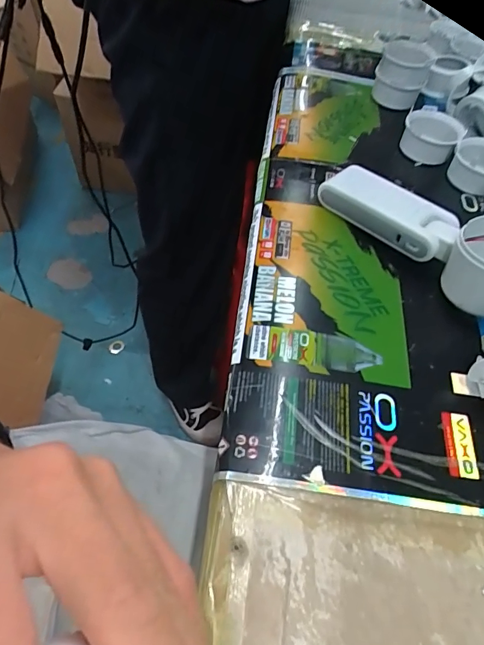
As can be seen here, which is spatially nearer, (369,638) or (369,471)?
(369,638)

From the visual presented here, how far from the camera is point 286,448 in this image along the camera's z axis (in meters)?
0.24

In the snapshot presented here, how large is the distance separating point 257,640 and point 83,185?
1.56 metres

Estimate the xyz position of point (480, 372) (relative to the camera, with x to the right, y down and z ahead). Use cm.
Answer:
(14.2, 3.0, 25.3)

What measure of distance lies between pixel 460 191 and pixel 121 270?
105.2 centimetres

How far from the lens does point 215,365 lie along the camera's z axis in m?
0.91

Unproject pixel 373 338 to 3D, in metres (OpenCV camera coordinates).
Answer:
(0.087, 0.010, 0.283)

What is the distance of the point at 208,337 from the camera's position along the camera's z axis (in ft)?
2.79

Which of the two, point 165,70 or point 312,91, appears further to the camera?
point 165,70

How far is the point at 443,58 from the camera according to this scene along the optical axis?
0.47 m

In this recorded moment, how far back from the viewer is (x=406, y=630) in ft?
0.65

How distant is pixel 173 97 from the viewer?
598 mm

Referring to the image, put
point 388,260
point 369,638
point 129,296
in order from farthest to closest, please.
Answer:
point 129,296, point 388,260, point 369,638

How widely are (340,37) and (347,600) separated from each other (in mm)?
597

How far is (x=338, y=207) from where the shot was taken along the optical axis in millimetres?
340

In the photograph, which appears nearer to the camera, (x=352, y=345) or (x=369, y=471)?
(x=369, y=471)

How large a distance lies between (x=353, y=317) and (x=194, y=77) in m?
0.41

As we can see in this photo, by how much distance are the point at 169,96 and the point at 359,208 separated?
40.3 cm

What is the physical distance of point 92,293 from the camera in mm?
1233

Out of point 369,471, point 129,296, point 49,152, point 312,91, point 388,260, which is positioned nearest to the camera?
point 369,471

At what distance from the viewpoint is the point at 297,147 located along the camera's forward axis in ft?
1.32

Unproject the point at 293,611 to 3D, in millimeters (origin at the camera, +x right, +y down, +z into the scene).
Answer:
(24, 134, 197)

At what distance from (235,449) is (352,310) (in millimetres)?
127
